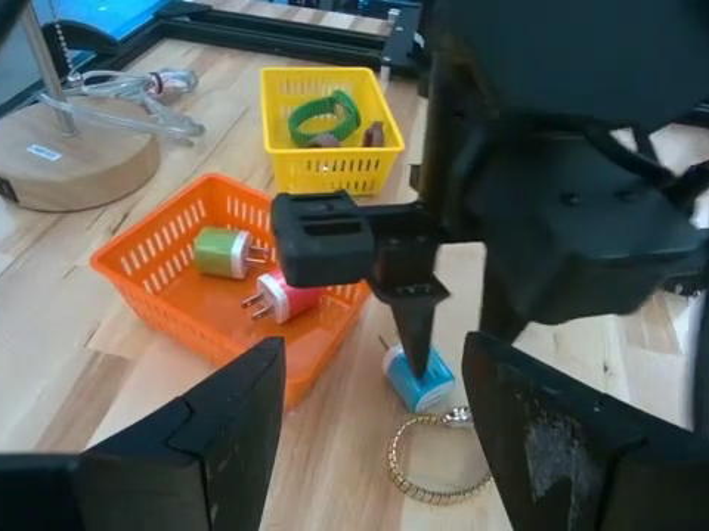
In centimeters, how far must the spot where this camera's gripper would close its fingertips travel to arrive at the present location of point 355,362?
20.7

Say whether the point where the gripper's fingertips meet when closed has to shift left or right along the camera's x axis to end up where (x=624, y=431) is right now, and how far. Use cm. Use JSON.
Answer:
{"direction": "right", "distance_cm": 2.9}

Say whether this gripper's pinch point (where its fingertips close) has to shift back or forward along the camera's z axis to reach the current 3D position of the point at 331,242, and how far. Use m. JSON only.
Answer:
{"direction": "forward", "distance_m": 0.065}

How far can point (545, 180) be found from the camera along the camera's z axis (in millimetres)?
155

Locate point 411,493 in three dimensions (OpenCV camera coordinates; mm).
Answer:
(30, 123, 256)

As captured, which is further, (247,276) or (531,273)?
(247,276)

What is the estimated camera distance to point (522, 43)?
0.108 metres

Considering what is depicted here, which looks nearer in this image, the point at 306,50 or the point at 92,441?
the point at 92,441

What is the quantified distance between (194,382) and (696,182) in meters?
0.266

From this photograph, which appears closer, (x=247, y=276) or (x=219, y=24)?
(x=247, y=276)

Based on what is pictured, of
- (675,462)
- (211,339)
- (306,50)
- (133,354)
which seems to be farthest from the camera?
(306,50)

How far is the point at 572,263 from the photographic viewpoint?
137mm

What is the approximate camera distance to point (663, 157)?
0.530m

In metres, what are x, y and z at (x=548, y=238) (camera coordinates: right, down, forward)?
(0.057, -0.008, 0.142)

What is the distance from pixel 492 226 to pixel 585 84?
0.062 meters

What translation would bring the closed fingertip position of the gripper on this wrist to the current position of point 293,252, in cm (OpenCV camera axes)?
(-2.8, -2.5, 6.0)

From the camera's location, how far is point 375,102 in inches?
17.93

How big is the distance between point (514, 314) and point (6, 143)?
1.380 ft

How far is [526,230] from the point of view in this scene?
150 mm

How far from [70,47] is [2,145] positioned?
0.762ft

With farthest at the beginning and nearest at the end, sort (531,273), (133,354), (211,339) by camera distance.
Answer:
(133,354)
(211,339)
(531,273)

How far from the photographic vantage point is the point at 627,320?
0.359 meters

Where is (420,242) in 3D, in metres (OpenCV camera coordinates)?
(0.027, -0.009, 0.198)

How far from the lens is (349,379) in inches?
11.87

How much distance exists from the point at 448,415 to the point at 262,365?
22.9 cm

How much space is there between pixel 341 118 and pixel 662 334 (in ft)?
1.089

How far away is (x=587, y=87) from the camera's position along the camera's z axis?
0.110 meters
